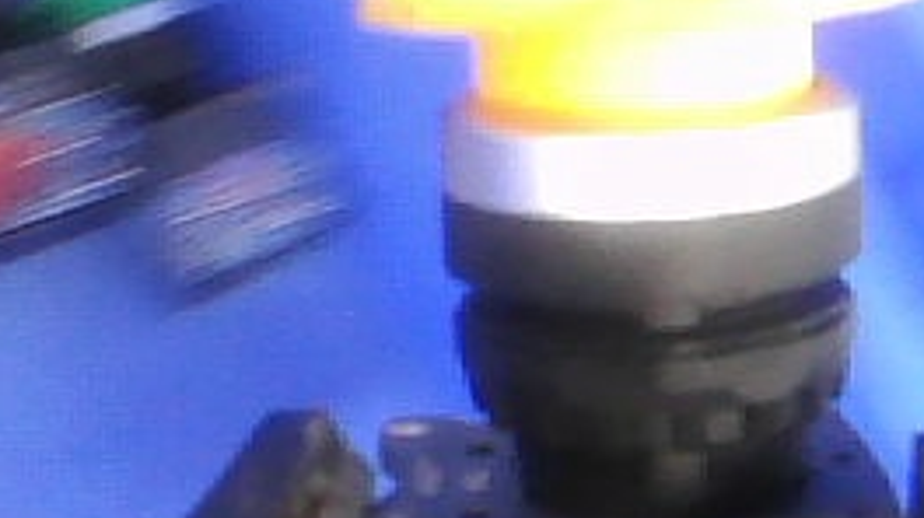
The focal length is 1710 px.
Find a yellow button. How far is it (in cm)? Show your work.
Location: (645, 19)
Edge pixels: (362, 19), (824, 19)
Apparent span = 824 - 362 = 462 px
Real span ≈ 2.9 cm
Depth = focal length × real span / apparent span = 1710 × 2.9 / 462 = 10.7 cm
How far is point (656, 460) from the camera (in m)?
0.105
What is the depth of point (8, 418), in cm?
37.7
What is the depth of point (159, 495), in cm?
38.6
